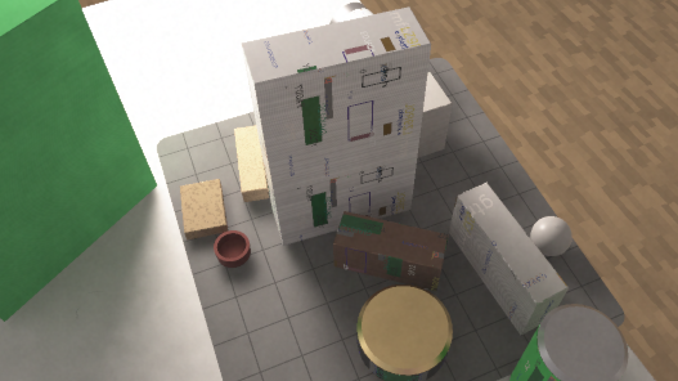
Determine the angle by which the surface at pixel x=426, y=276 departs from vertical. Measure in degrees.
0 degrees
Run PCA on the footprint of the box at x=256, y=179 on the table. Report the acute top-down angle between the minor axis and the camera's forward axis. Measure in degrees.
80 degrees
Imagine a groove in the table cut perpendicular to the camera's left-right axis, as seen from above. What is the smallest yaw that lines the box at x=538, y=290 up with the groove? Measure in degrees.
25 degrees
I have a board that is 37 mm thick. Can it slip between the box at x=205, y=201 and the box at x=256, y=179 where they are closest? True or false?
false
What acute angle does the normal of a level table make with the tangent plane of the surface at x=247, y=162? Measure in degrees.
90 degrees
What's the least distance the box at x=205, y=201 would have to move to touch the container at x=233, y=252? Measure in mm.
9 mm
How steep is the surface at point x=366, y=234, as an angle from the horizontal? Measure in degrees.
0 degrees
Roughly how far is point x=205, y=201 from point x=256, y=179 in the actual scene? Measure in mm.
58 mm
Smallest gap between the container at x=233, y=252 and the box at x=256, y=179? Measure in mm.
43 mm
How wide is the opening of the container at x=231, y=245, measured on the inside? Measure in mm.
29 mm
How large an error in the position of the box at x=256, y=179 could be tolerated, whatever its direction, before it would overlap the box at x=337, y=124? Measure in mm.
14 mm
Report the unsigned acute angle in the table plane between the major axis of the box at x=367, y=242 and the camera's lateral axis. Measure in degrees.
16 degrees
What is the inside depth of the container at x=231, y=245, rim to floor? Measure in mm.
11 mm
